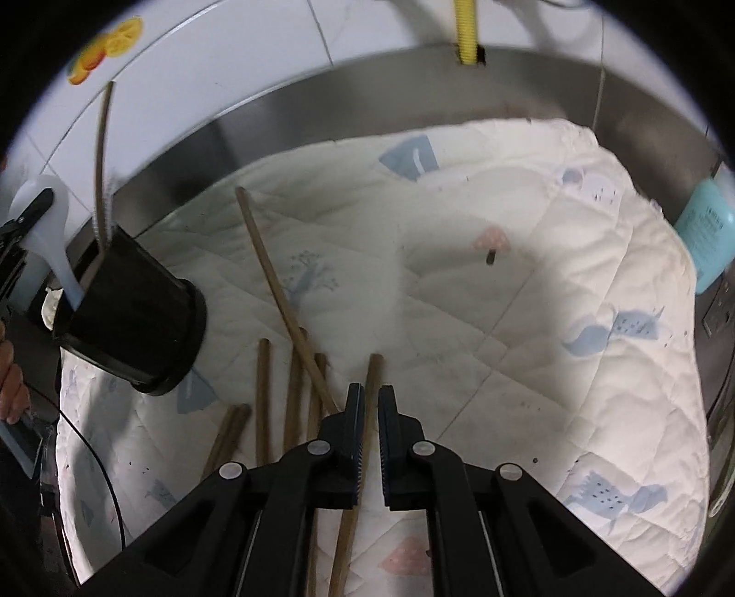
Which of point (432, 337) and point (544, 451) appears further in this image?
point (432, 337)

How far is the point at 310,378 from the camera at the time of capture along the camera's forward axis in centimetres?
16.1

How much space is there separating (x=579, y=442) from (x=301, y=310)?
193mm

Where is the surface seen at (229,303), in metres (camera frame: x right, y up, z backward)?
(-0.114, 0.011, -0.210)

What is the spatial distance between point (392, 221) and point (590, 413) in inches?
7.38

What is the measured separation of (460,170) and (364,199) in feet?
0.287

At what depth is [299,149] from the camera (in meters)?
0.214

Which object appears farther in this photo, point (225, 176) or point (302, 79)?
point (225, 176)

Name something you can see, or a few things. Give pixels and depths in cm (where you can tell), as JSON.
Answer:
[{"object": "quilted cloth", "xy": [506, 322], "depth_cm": 15.3}, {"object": "teal soap bottle", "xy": [708, 230]}, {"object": "black utensil holder", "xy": [133, 317], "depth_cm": 14.2}, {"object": "spoon", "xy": [48, 234]}]

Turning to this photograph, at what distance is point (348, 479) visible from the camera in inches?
2.76

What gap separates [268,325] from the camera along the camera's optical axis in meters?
0.191

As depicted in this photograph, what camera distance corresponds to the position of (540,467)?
111mm

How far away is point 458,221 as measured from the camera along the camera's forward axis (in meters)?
0.189

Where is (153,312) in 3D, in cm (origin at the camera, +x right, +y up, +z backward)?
(-15.4, 0.3, -15.9)

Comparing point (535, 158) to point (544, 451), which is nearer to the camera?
point (544, 451)

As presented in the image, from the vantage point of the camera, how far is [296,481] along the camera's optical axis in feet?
0.208

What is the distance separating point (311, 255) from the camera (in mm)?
209

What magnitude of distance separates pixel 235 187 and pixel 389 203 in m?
0.145
